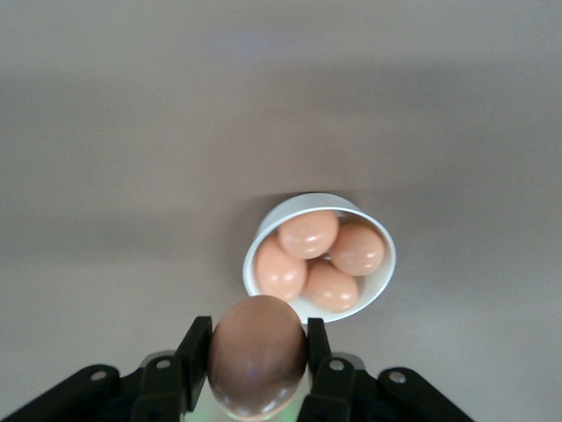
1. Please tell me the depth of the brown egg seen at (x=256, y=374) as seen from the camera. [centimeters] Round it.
approx. 13 centimeters
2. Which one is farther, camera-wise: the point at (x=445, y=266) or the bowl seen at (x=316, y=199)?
the point at (x=445, y=266)
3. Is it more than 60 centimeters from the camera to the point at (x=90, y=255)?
nope
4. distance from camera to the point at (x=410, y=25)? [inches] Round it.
approx. 9 inches
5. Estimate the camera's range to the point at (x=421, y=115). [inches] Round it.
approx. 10 inches
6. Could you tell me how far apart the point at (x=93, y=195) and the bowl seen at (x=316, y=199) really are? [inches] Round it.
approx. 7 inches
